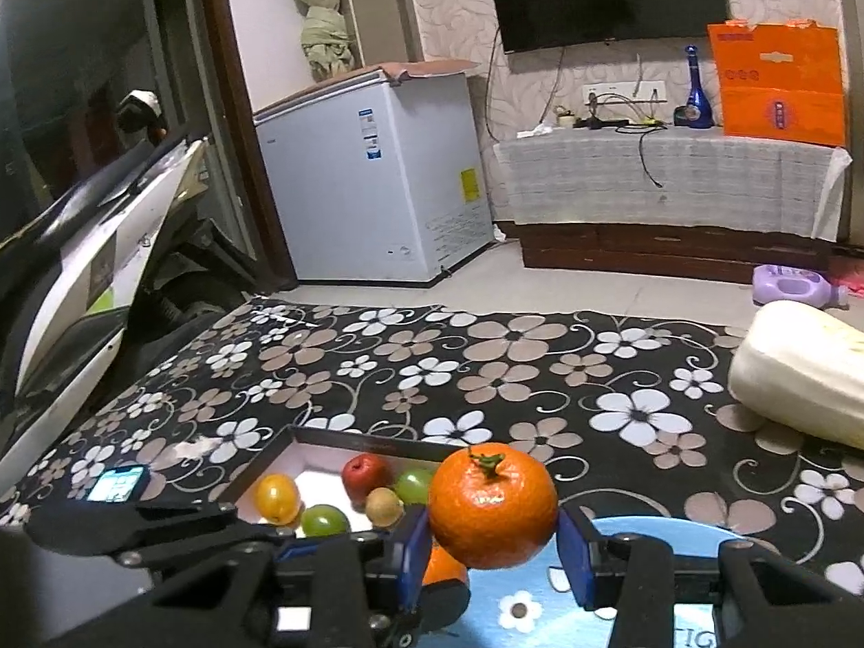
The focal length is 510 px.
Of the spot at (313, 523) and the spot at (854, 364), the spot at (313, 523) is lower.
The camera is 24.0 cm above the table.
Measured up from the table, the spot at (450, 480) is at 14.7 cm.
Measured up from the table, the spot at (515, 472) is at 14.7 cm.
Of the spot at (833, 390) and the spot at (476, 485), the spot at (476, 485) is higher.
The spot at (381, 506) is 2.2 cm above the table.
